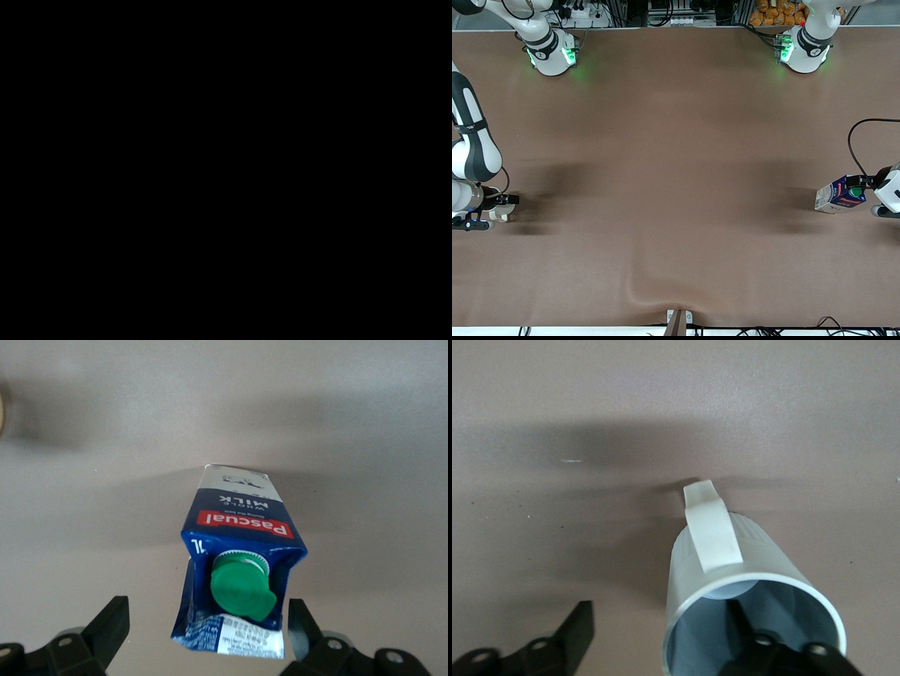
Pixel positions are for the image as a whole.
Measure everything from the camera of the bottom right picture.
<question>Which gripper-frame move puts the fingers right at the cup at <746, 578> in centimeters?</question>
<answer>right: 4.1 cm; up: 3.4 cm; back: 4.1 cm</answer>
